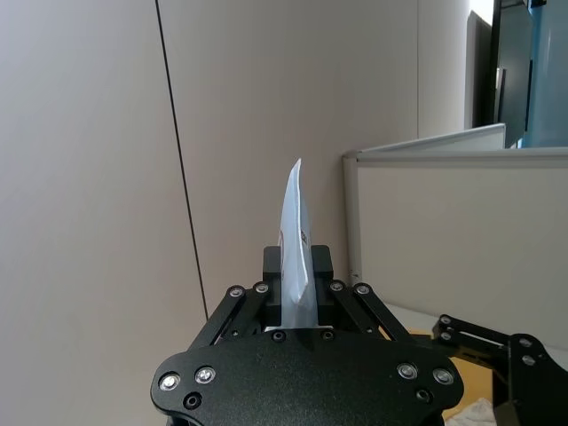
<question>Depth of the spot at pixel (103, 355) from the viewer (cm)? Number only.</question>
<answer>41.5</answer>
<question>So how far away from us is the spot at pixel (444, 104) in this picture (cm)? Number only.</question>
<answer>128.0</answer>
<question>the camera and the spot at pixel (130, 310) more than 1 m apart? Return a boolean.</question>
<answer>False</answer>
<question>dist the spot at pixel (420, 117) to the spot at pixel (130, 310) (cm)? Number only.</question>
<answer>102.4</answer>
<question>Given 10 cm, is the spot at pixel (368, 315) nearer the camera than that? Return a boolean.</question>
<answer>False</answer>
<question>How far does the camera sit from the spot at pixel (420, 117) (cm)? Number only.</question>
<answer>111.7</answer>
